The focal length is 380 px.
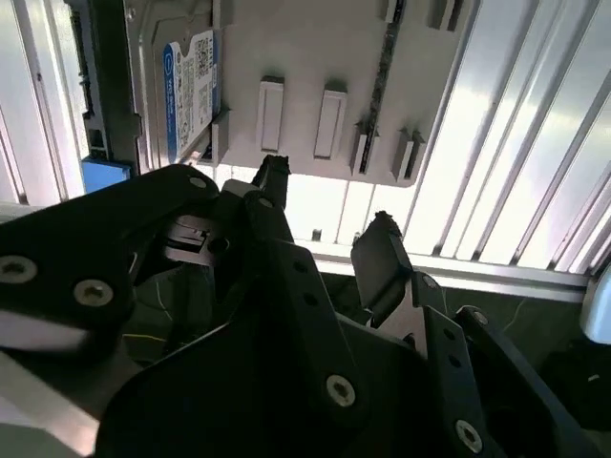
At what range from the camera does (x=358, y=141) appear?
0.29m

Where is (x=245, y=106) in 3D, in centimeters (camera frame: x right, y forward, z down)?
(-4.5, 29.3, -9.4)

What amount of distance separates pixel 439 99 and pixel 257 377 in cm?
27.8

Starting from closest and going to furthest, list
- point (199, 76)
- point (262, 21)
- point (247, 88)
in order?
point (199, 76) → point (262, 21) → point (247, 88)

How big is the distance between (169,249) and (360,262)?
0.251 feet

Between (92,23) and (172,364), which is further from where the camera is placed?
(92,23)

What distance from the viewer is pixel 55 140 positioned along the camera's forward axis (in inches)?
12.71

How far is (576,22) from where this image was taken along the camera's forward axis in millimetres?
265

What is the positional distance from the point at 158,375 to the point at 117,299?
0.01 meters

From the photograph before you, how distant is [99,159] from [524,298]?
483mm

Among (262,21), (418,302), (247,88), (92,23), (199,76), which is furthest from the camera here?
(247,88)

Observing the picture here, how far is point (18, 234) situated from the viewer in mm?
64

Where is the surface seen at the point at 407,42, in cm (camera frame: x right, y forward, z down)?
(7.4, 26.8, -13.2)

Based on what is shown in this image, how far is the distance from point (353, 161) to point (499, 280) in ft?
0.70

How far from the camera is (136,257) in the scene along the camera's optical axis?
8.2cm

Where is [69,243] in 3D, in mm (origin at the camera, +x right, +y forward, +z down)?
(-42, 68, 3)

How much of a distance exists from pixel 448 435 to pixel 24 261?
76 mm

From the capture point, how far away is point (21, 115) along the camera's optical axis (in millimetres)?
312

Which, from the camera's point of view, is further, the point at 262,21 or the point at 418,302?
the point at 262,21

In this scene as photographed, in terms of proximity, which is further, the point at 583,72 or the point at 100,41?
the point at 583,72

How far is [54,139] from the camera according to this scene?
0.32m

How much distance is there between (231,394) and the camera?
0.06 m

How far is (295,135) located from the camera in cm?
30.5
